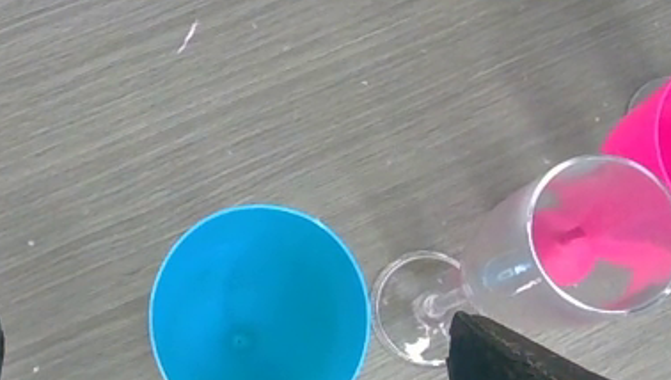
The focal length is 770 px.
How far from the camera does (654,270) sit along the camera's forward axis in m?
0.27

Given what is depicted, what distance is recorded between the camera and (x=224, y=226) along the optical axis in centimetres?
30.4

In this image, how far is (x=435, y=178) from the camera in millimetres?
482

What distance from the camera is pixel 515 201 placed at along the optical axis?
27.0cm

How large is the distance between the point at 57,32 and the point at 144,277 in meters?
0.17

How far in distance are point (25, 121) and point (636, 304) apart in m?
0.35

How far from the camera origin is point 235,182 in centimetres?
46.0

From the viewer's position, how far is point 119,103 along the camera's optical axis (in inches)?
18.16

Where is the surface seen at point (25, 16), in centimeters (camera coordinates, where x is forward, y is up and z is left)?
(46.6, 10.9, 19.5)

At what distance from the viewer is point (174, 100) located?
1.534 feet

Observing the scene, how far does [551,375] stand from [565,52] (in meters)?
0.44

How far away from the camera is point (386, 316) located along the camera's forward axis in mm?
453

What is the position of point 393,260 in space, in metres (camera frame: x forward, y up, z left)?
(0.464, -0.042, -0.033)

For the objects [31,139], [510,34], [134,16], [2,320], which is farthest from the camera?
[510,34]

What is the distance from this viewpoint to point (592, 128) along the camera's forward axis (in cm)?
50.9

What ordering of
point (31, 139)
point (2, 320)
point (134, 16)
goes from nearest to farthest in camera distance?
1. point (2, 320)
2. point (31, 139)
3. point (134, 16)

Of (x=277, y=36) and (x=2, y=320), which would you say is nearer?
(x=2, y=320)

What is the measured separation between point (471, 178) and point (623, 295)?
21.9 centimetres

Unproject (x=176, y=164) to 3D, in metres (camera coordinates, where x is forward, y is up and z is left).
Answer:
(0.457, 0.015, 0.097)

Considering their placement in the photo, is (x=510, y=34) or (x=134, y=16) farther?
(x=510, y=34)

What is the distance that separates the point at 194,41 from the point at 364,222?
155 mm

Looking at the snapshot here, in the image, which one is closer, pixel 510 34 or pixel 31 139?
pixel 31 139

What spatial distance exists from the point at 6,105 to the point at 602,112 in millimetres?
373
